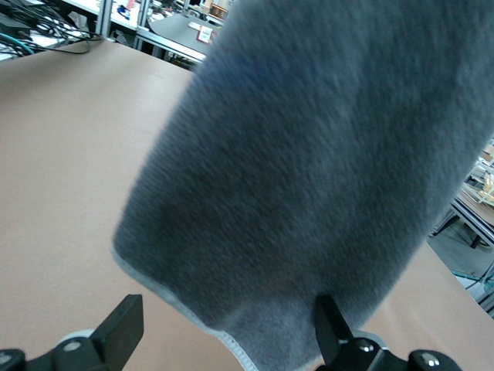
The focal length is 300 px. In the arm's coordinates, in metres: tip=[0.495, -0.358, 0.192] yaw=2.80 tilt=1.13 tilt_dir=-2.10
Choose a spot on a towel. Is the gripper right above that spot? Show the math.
Towel: at (309, 154)
Going straight down, the gripper lands at: (230, 302)
Offset right in the picture ≈ -0.001 m
Offset up in the picture ≈ 0.000 m
Picture right, in the arm's axes = (cos(yaw), sin(yaw)) = (cos(2.80), sin(2.80)) = (-0.942, 0.335)
Picture up, in the arm's axes = (-sin(yaw), cos(yaw)) = (-0.335, -0.942)
Move = offset right × picture right + offset up × picture up = -0.001 × (-0.942, 0.335) + 0.000 × (-0.335, -0.942) = (0.001, 0.000) m
Target = tip + move = (0.495, -0.358) + (0.001, 0.000) = (0.496, -0.358) m
Length of the move = √(0.001² + 0.000²) = 0.001 m
Lined up (within 0.02 m)? 0.001 < 0.02, so yes
